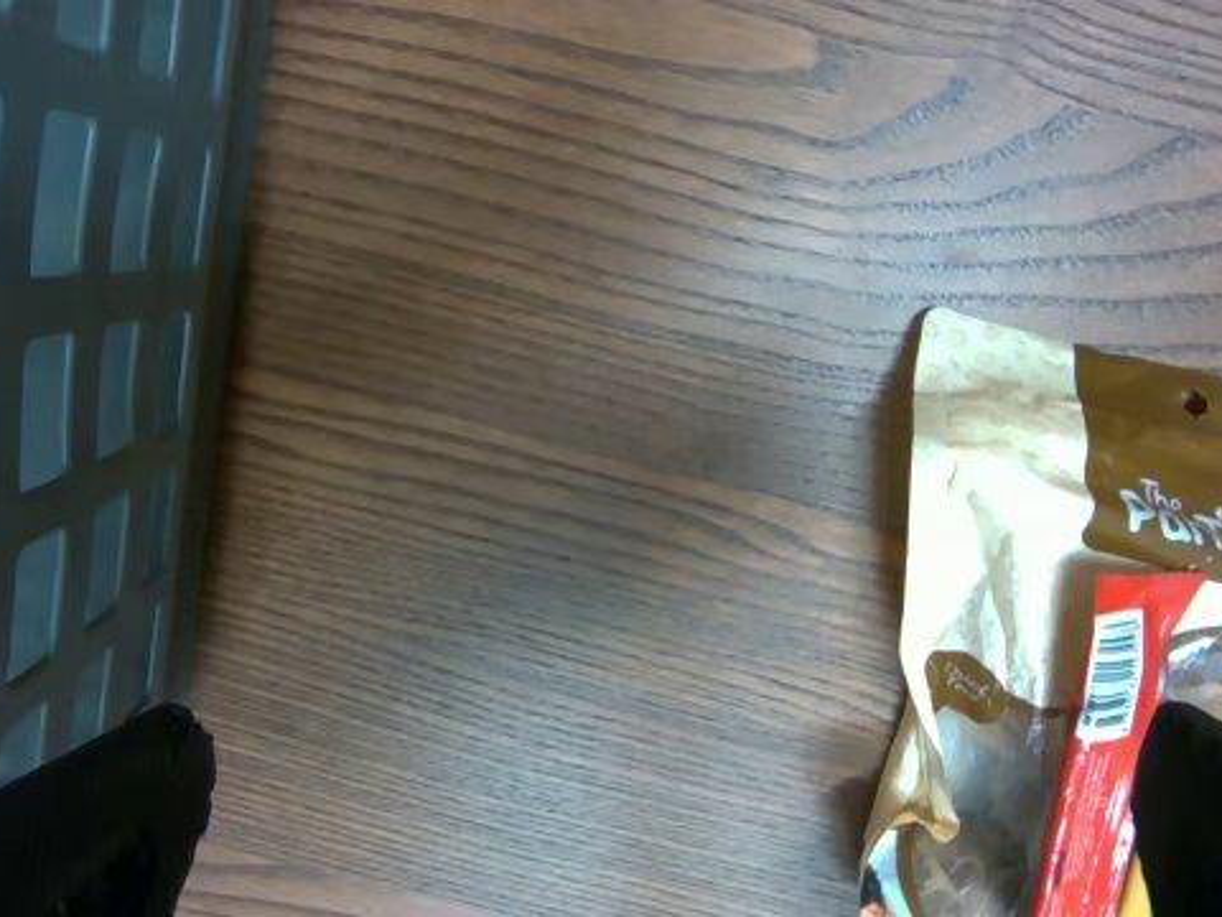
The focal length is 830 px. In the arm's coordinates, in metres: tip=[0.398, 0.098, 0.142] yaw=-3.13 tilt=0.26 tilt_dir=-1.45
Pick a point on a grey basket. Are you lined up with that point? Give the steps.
Grey basket: pixel (49, 115)
Spot straight below the gripper: (667, 475)
Error right in the image ~ -0.105 m
Error up in the image ~ 0.081 m
Image right, in the arm's axes = (cos(yaw), sin(yaw)) = (cos(-3.13), sin(-3.13)) = (-1.000, -0.012)
Image up, in the arm's axes = (-sin(yaw), cos(yaw)) = (0.012, -1.000)
Move = error right * image right + error up * image up = -0.105 * (-1.000, -0.012) + 0.081 * (0.012, -1.000) = (0.106, -0.080) m
Target = tip + move = (0.398, 0.098) + (0.106, -0.080) = (0.504, 0.018) m
Length of the move = sqrt(0.106**2 + (-0.080)**2) = 0.133 m
Lined up (within 0.02 m)? 0.133 >= 0.02, so no
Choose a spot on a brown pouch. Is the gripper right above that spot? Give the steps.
Brown pouch: pixel (1106, 462)
Spot straight below the gripper: (667, 475)
Error right in the image ~ 0.113 m
Error up in the image ~ 0.012 m
Image right, in the arm's axes = (cos(yaw), sin(yaw)) = (cos(-3.13), sin(-3.13)) = (-1.000, -0.012)
Image up, in the arm's axes = (-sin(yaw), cos(yaw)) = (0.012, -1.000)
Move = error right * image right + error up * image up = 0.113 * (-1.000, -0.012) + 0.012 * (0.012, -1.000) = (-0.113, -0.013) m
Target = tip + move = (0.398, 0.098) + (-0.113, -0.013) = (0.285, 0.085) m
Length of the move = sqrt((-0.113)**2 + (-0.013)**2) = 0.114 m
Lined up (within 0.02 m)? 0.114 >= 0.02, so no
